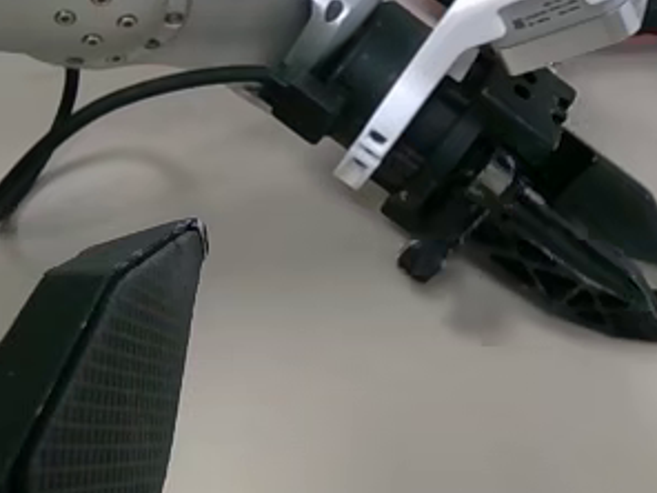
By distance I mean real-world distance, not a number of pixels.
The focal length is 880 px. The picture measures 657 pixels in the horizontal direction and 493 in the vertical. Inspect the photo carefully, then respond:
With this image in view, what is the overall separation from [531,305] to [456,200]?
0.157ft

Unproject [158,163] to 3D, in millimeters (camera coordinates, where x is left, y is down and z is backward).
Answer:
(66, -33, -349)

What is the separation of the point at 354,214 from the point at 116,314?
0.257 meters

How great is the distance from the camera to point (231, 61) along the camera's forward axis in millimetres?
286

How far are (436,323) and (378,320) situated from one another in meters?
0.020

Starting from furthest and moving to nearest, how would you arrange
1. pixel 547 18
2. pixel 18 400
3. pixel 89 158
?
pixel 89 158 > pixel 547 18 > pixel 18 400

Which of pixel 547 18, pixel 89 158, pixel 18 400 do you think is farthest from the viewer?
pixel 89 158

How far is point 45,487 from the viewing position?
0.067m

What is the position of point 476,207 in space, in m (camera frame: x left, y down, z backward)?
(-0.049, -0.013, -0.288)

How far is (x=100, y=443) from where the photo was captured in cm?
7.6

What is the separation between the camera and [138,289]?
0.084m

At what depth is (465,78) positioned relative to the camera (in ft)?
0.916

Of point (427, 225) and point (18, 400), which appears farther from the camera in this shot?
point (427, 225)

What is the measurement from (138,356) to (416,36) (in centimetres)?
22.1

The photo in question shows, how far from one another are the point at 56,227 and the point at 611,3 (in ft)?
0.673

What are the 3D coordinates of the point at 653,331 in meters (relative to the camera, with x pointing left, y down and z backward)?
(-0.108, 0.028, -0.288)

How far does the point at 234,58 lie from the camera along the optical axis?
0.939 feet

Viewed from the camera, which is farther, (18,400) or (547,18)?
(547,18)

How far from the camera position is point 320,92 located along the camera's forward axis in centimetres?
28.8

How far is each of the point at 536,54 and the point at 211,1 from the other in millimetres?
100

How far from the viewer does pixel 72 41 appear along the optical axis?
10.10 inches

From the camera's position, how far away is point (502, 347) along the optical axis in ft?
0.966
